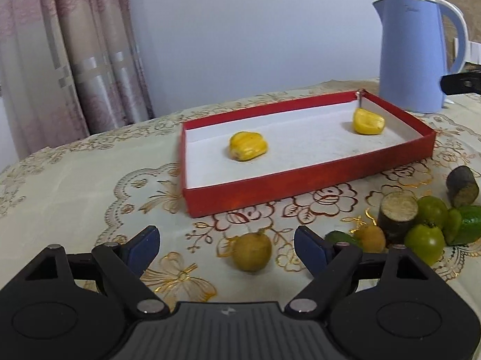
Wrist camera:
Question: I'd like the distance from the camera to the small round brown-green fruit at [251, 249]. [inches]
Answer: Somewhere near 7.0 in.

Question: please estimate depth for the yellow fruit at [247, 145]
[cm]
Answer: The depth is 31.3 cm.

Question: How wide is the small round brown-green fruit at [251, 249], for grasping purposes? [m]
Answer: Somewhere near 0.030 m.

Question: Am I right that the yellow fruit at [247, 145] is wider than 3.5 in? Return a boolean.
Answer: False

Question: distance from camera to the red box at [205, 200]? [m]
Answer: 0.236 m, roughly.

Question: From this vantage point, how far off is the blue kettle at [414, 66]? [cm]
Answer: I'd estimate 36.1 cm.

